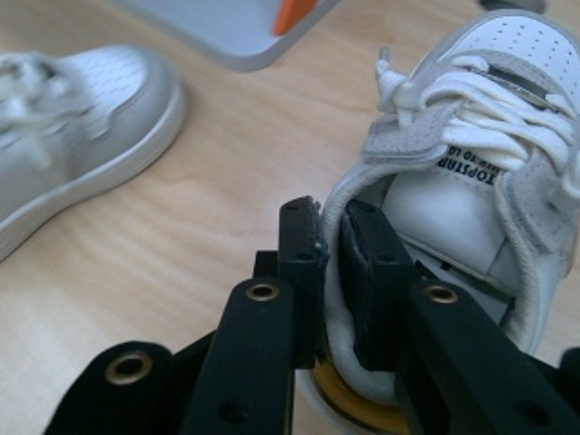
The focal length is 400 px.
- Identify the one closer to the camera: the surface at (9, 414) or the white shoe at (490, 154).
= white shoe at (490, 154)
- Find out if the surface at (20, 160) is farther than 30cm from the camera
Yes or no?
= no
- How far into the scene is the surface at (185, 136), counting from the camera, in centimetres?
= 22.7
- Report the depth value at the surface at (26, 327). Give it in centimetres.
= 18.0
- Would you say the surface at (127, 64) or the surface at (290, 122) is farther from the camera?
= surface at (290, 122)
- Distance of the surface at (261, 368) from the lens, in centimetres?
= 5.5
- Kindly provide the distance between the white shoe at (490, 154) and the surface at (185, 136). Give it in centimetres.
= 17.7
